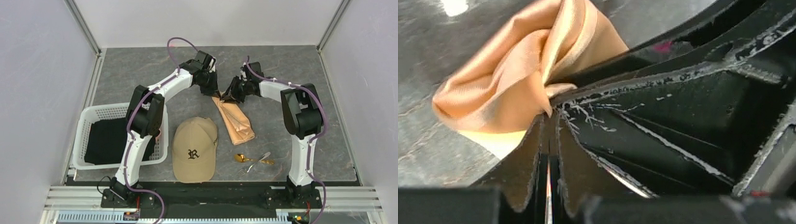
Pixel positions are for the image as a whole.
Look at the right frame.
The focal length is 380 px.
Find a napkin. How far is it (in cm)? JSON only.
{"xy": [520, 68], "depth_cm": 14.1}
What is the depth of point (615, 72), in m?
0.162
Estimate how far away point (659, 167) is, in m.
0.136
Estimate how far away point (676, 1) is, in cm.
20.8
